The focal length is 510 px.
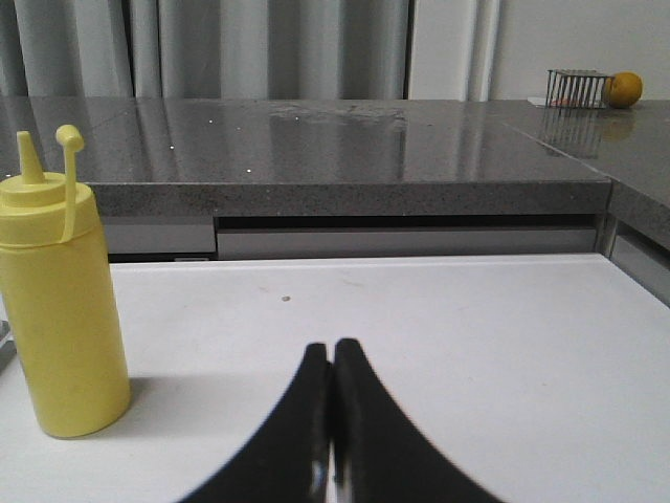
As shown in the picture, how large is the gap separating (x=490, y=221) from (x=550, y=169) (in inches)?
3.84

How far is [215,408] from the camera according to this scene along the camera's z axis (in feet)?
1.250

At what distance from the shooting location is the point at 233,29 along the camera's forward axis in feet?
3.674

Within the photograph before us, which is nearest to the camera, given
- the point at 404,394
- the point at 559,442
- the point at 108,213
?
the point at 559,442

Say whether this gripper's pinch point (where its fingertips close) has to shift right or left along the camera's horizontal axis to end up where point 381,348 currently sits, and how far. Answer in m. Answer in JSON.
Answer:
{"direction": "right", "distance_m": 0.040}

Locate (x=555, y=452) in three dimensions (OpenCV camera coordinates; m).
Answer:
(0.148, 0.141, 0.345)

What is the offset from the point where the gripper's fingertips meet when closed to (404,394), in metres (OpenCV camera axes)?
(0.053, 0.087, 0.279)

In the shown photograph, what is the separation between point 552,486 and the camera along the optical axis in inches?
12.61

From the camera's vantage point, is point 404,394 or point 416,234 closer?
point 404,394

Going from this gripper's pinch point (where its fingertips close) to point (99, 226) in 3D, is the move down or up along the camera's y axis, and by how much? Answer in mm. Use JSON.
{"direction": "up", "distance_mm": 40}

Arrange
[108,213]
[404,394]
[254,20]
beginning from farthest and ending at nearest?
[254,20] > [108,213] > [404,394]

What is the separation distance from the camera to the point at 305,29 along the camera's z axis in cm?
114.6

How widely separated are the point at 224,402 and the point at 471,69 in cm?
96.7

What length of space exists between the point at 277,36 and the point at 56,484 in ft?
3.263

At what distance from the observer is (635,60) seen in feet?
3.759

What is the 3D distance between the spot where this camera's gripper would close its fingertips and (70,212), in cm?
24.2

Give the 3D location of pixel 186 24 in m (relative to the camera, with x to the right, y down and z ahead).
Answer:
(-0.302, -0.447, 1.083)

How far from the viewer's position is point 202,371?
0.421 metres

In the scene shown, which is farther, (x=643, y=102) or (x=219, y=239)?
(x=643, y=102)

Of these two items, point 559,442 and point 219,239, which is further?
point 219,239

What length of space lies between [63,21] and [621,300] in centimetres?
114.2

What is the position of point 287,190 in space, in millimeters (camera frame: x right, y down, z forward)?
(-49, -55, 572)

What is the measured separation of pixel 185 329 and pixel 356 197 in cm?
23.2

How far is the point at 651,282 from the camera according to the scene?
0.548 metres

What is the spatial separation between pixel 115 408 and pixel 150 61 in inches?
35.75

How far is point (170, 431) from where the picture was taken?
0.359 m

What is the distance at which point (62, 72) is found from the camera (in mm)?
1114
